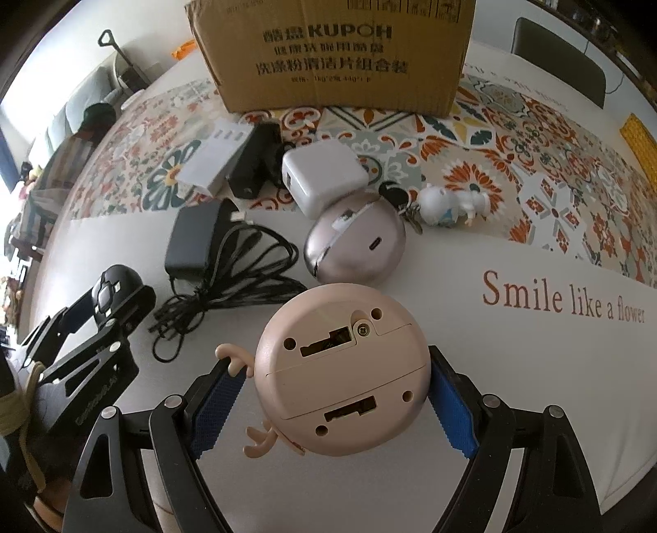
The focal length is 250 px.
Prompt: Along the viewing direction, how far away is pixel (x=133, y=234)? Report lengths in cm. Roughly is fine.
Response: 19 centimeters

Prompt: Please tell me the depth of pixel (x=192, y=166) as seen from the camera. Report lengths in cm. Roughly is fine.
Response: 18 centimeters

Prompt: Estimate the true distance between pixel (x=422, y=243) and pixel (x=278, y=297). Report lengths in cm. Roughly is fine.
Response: 10 centimeters

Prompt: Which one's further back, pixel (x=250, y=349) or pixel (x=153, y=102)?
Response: Pixel (x=153, y=102)

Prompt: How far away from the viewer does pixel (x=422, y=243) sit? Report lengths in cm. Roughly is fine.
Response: 16 centimeters

